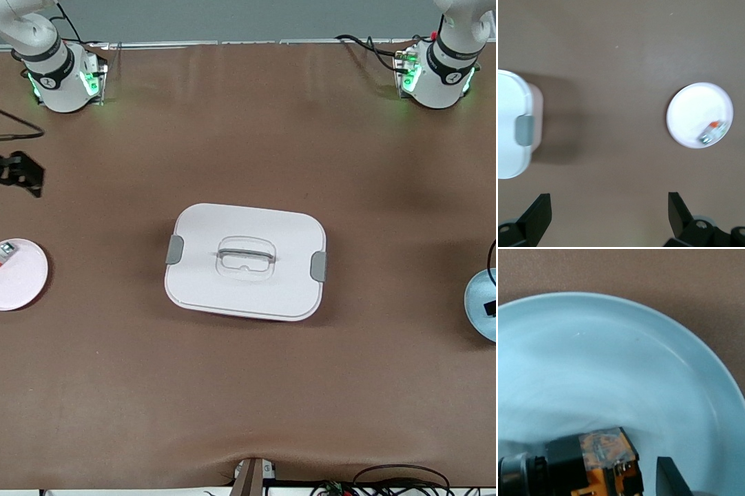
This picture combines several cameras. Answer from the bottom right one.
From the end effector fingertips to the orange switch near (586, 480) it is 0.036 metres.
